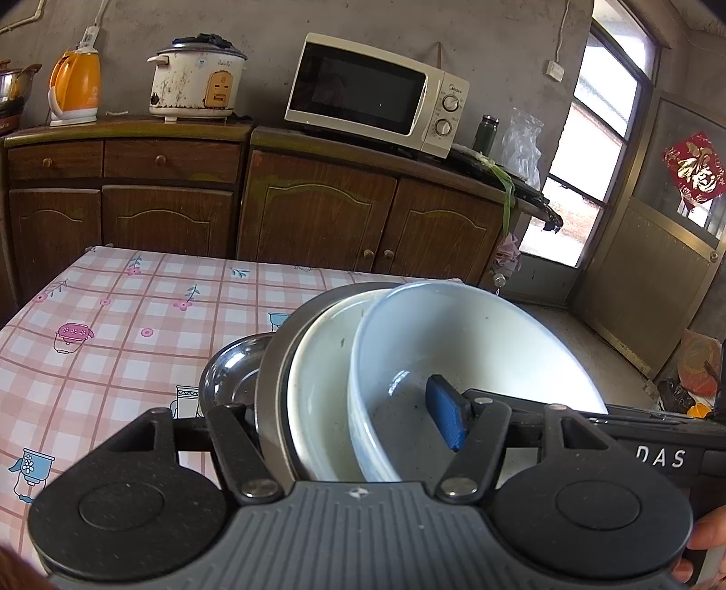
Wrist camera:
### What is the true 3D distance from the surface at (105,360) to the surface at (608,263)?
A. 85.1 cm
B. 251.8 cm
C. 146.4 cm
B. 251.8 cm

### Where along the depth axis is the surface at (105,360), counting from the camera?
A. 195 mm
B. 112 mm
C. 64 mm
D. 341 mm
D. 341 mm

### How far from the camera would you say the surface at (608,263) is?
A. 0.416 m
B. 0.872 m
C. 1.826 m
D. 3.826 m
C. 1.826 m

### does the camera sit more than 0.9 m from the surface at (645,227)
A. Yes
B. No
A. Yes

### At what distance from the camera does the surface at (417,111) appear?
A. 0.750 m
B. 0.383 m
A. 0.750 m

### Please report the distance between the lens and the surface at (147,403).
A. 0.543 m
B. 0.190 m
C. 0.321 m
C. 0.321 m

